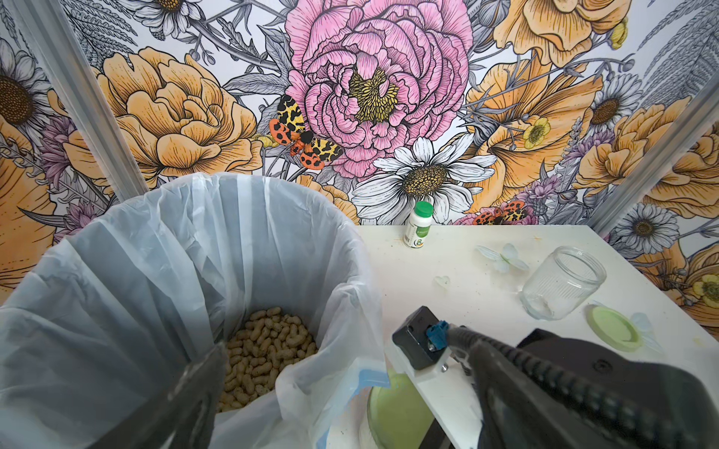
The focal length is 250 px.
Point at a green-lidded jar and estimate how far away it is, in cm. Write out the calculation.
Location: (420, 217)
Edge pixels: (409, 246), (428, 202)
Span in the image = sqrt((428 - 409)^2 + (246 - 202)^2) = 48 px
Physical span: about 10.8 cm
Distance from the camera = focal length * physical span / span in the image = 250 * 10.8 / 48 = 56.2 cm
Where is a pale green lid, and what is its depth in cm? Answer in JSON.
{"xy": [610, 324], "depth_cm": 49.5}
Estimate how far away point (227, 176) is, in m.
0.27
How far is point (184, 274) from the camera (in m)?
0.27
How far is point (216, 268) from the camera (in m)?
0.30
